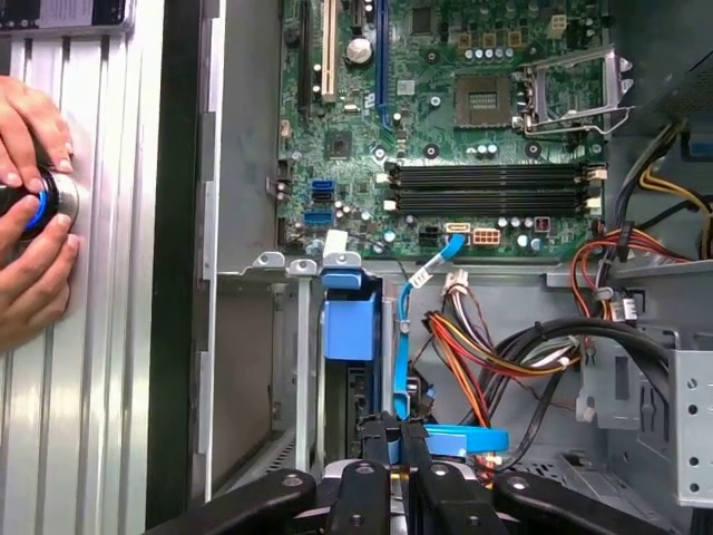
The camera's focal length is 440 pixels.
The round blue-ringed knob seen at <44, 205> is how far from the camera (centimetres)? 37.0
Please tell me the depth of the spot at <665, 227> as seen from the camera. Use centimetres. 31.9
Depth order question: does the spot at <524, 448> come after the spot at <57, 87> going away from the camera? No
distance the spot at <416, 158> and the round blue-ringed knob seen at <44, 205>
Use centimetres. 31.4
which one closer to camera, the spot at <256, 509> or the spot at <231, 232>? spot at <256, 509>
I want to know how far the spot at <416, 158> is from the camera. Use centimetres. 33.8
How distant is the spot at <665, 227> from the spot at <57, 87> (centimetres)? 52.7
i need the depth for the spot at <267, 35>
Use centimetres. 33.3
